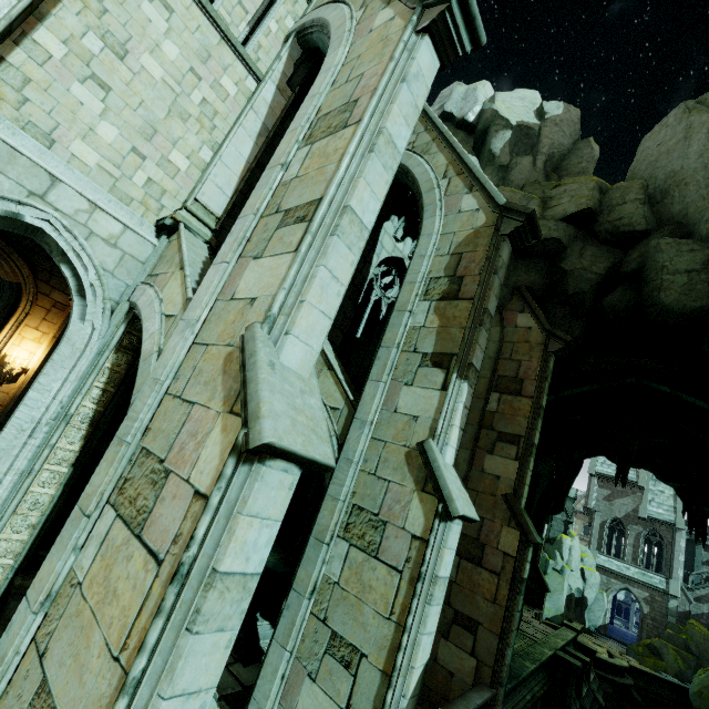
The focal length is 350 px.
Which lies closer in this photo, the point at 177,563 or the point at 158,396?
the point at 177,563

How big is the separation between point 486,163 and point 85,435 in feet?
60.7

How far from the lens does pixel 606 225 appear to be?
1295cm

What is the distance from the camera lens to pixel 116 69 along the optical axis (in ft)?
23.1

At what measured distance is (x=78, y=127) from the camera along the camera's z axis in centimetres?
665

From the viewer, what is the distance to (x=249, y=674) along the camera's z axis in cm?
790

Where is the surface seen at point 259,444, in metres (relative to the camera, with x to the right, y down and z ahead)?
(-0.73, 0.69, 2.71)

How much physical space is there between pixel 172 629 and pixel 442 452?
4885mm

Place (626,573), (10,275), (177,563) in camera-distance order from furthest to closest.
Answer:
(626,573) > (10,275) > (177,563)

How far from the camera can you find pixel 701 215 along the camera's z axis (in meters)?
10.5

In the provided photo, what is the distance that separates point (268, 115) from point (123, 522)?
953 cm

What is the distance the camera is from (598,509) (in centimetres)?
4178

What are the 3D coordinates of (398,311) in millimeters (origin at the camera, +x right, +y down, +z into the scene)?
(1050, -1024, 8508)

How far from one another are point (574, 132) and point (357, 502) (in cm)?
1934

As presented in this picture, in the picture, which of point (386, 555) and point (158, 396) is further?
point (386, 555)

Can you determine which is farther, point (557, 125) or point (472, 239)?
point (557, 125)

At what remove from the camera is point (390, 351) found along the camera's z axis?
8086 mm

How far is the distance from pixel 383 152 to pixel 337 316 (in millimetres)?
7316

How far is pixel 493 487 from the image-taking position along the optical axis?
11.0m

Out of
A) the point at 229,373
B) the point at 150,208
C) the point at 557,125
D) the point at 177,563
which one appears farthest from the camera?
the point at 557,125

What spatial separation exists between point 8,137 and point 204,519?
23.6ft

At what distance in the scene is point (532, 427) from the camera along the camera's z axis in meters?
11.2

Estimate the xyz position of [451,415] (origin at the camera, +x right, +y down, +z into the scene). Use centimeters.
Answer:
(184, 117, 672)
